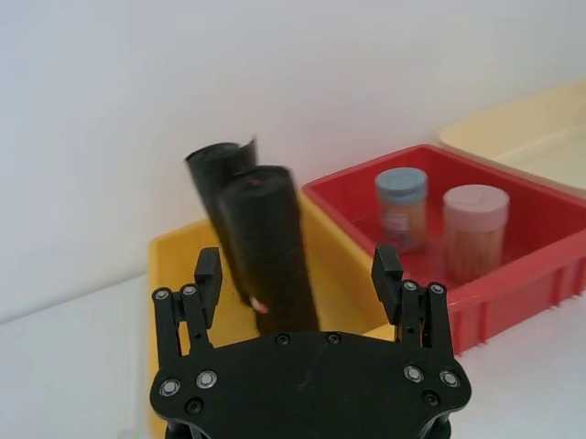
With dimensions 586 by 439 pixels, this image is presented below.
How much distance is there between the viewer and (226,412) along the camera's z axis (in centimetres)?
10.0

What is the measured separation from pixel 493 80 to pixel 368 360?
1.968 feet

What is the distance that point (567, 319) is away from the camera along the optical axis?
0.867 feet

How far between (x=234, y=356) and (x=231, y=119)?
0.35 m

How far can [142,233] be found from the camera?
1.350 feet

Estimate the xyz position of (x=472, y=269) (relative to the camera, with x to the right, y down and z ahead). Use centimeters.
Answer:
(15.2, 4.8, 30.8)

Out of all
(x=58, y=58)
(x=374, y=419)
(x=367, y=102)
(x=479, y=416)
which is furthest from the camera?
(x=367, y=102)

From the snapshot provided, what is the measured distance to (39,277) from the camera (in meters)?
0.38

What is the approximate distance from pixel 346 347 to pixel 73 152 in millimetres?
368

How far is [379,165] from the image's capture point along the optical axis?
45.4cm

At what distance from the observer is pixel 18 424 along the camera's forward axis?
0.27m

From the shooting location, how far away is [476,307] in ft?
0.76

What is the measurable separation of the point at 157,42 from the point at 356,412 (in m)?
0.39

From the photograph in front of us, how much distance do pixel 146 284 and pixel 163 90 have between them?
0.713 ft

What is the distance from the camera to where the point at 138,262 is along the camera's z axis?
0.42 metres

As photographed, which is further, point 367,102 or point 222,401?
point 367,102

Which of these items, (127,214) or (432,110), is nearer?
(127,214)

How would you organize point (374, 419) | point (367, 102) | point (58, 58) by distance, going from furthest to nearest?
point (367, 102) → point (58, 58) → point (374, 419)

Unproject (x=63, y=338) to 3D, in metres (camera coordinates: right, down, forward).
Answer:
(-0.233, 0.126, 0.360)

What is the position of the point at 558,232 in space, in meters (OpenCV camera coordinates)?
(0.224, 0.016, 0.303)

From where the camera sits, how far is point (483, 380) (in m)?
0.23

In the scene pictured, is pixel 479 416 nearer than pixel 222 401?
No

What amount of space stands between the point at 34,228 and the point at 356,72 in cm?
41.7
